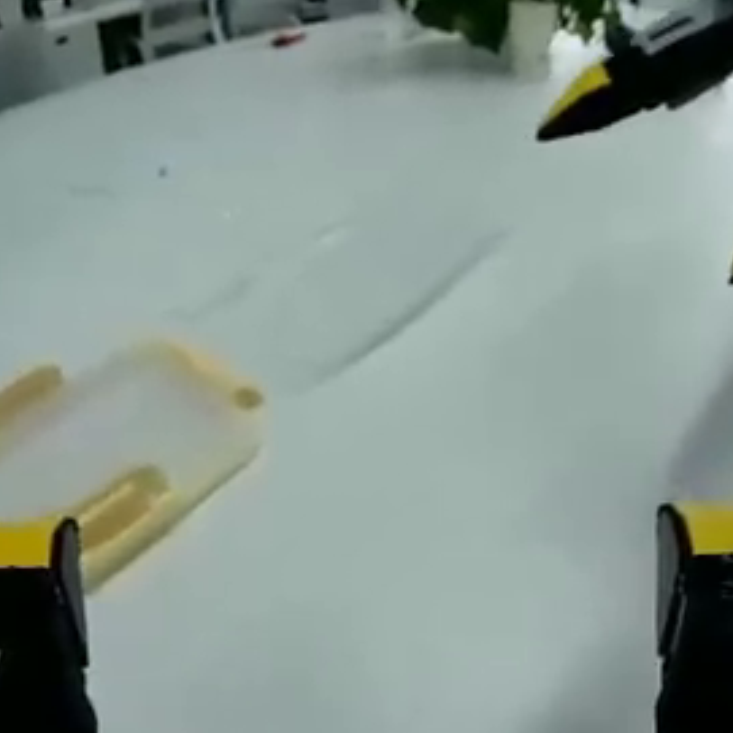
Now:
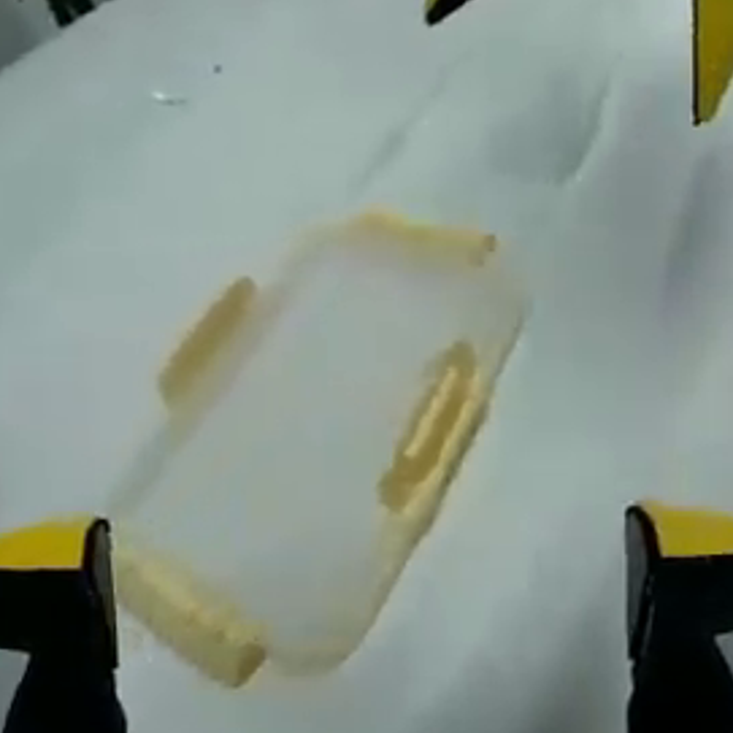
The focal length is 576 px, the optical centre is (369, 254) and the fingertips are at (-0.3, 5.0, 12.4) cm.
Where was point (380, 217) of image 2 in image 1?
[180, 350]
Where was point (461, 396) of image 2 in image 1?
[138, 506]
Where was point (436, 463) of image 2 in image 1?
[108, 542]
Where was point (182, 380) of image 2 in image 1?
out of view
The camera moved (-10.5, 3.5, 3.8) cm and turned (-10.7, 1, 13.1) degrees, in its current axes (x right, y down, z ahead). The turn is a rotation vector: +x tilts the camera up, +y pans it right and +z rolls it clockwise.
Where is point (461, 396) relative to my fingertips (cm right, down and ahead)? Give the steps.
Same point in image 1: (138, 506)
Lens distortion: too large to triangulate
Depth: about 18.2 cm
Right of the camera = (x - centre x) * depth / focal length = (461 - 369) * 18.2 / 576 = 2.9 cm
Down from the camera = (y - centre y) * depth / focal length = (396 - 254) * 18.2 / 576 = 4.5 cm
From the fingertips = (right, down, depth) - fingertips = (2.9, 4.5, 18.2) - (-0.3, 5.0, 12.4) = (3.2, -0.5, 5.8) cm
Would the fingertips close on that exact spot? no
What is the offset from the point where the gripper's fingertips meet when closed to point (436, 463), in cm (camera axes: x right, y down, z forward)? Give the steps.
Same point in image 1: (108, 542)
Lens distortion: too large to triangulate
Depth: about 17.4 cm
Right of the camera: about 2.2 cm
Down from the camera: about 6.7 cm
From the fingertips = (right, down, depth) - fingertips = (2.2, 6.7, 17.4) - (-0.3, 5.0, 12.4) = (2.5, 1.7, 5.0) cm
Would the fingertips close on that exact spot? no
